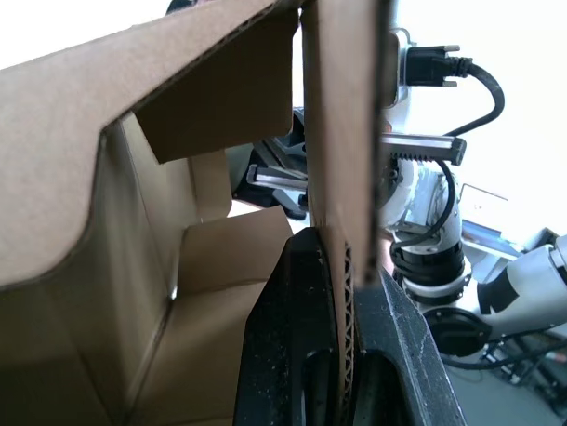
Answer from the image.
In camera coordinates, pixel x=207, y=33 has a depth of 54mm.
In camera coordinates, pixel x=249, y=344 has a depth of 63mm.
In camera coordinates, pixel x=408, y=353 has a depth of 62mm.
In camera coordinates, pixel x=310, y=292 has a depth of 69mm.
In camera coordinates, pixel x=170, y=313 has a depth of 151mm.
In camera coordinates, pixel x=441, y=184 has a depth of 276mm.
